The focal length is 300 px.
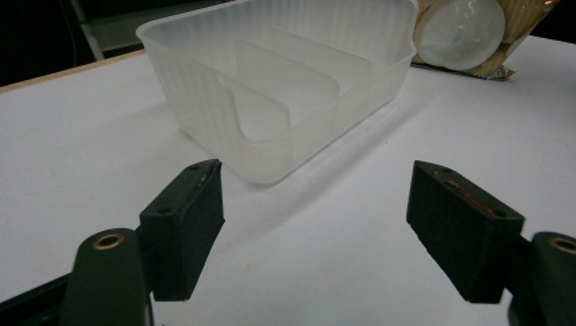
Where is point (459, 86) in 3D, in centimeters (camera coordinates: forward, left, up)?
(35.0, -20.8, 9.1)

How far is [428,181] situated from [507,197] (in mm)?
186

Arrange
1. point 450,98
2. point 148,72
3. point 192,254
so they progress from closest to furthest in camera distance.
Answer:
point 192,254 < point 450,98 < point 148,72

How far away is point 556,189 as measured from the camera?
0.753ft

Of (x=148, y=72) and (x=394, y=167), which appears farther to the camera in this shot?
(x=148, y=72)

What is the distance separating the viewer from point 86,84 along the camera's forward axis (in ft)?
1.125

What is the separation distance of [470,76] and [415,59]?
72 mm

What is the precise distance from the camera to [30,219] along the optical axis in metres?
0.202

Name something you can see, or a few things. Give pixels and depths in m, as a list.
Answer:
- container [285, 88]: 0.268 m
- packet [469, 30]: 0.341 m

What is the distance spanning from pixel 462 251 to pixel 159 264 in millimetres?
74

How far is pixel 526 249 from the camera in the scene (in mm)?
64

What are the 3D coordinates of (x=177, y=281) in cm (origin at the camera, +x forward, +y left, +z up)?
(7.0, 2.6, -2.9)

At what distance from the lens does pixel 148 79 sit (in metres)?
0.354

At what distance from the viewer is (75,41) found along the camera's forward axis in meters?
1.487

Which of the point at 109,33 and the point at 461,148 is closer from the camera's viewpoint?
the point at 461,148

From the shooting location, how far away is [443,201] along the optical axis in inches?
3.17

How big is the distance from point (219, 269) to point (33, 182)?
0.565 feet

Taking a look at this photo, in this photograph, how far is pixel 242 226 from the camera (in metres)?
0.200
